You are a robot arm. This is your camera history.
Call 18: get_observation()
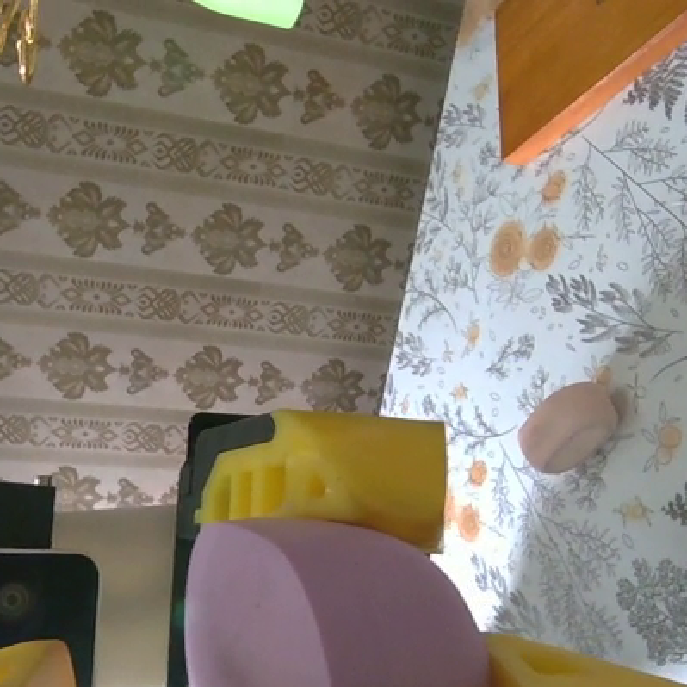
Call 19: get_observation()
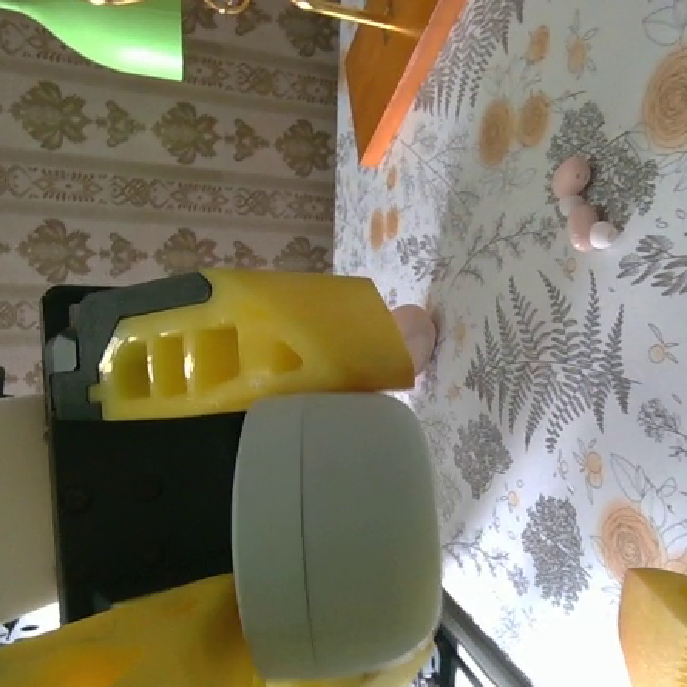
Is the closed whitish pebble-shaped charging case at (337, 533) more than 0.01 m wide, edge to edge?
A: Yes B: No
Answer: A: Yes
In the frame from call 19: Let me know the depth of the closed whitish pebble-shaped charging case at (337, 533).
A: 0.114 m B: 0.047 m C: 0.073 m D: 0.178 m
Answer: C: 0.073 m
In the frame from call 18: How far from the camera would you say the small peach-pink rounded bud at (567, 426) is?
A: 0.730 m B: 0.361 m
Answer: B: 0.361 m
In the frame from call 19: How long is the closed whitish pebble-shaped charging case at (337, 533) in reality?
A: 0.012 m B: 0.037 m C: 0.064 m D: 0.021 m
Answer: B: 0.037 m
